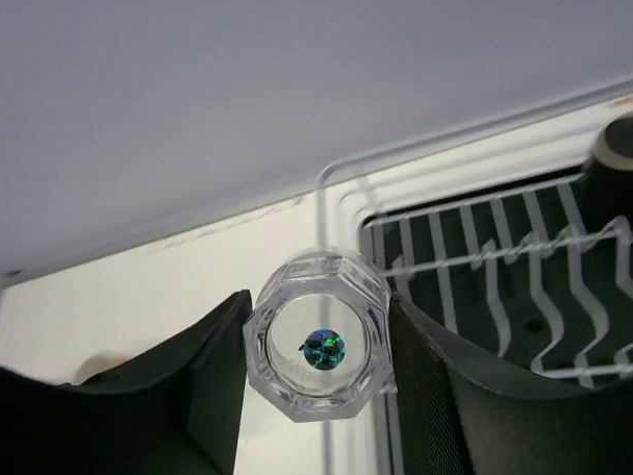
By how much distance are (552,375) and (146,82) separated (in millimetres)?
467

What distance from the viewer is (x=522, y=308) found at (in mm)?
373

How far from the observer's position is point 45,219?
2.011 ft

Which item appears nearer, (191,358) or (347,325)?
(191,358)

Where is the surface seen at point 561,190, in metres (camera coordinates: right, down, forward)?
(0.248, -0.048, 0.408)

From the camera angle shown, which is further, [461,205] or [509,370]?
[461,205]

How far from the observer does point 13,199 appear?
56.5 cm

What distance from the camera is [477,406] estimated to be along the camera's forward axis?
65 millimetres

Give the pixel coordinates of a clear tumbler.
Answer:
(317,349)

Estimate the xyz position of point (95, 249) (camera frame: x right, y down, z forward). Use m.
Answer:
(-0.374, 0.020, 0.693)

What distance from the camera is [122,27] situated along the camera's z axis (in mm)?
368

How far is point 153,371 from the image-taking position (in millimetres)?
82

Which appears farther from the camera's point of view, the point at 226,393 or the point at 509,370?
the point at 226,393

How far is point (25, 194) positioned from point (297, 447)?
487 mm

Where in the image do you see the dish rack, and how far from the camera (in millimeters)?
(481, 257), 407 millimeters

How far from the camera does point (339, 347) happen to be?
130mm

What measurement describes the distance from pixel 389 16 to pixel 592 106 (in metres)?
0.274

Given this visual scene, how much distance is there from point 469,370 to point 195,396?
0.058 meters

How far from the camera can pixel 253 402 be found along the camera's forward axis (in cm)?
47.0
